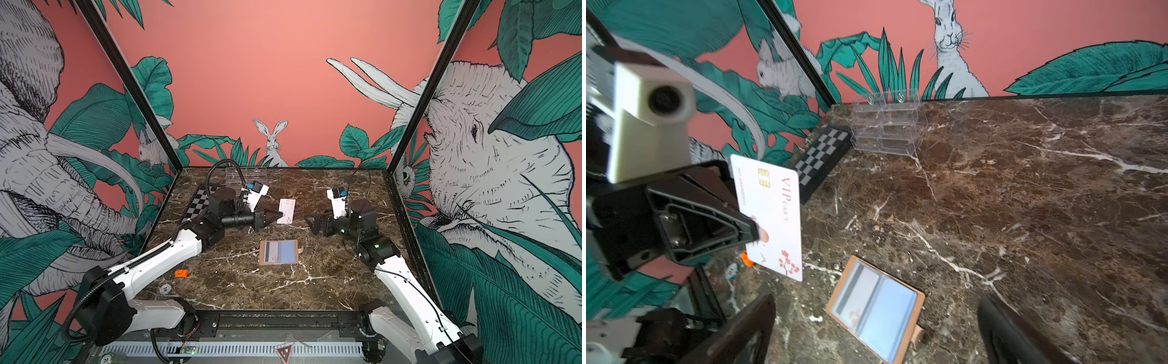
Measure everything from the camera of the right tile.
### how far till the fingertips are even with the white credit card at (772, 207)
6.1cm.

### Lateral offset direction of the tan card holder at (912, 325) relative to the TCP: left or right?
Right.

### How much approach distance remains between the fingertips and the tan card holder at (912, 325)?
12.3cm.

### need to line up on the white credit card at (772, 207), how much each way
7.0cm to the left / 1.2cm up.

